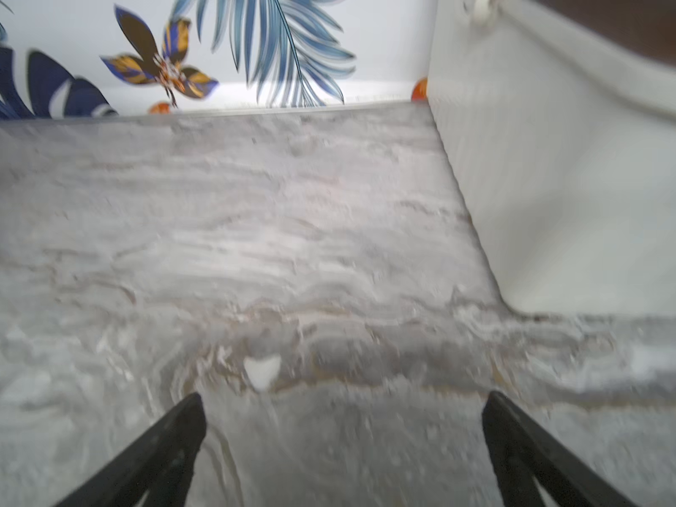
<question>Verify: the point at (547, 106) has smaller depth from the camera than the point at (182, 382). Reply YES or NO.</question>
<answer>YES.</answer>
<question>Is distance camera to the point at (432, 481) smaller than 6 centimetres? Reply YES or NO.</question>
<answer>NO.</answer>
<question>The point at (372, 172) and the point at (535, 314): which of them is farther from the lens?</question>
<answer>The point at (372, 172).</answer>
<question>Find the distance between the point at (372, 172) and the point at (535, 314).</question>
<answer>17.5 centimetres.</answer>
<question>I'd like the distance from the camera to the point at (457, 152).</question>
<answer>24.9 centimetres.</answer>
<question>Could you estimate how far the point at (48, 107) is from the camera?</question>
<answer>41.2 centimetres.</answer>
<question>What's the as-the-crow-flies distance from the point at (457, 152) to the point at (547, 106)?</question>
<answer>12.5 centimetres.</answer>
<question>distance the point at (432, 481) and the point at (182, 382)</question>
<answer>13.7 centimetres.</answer>
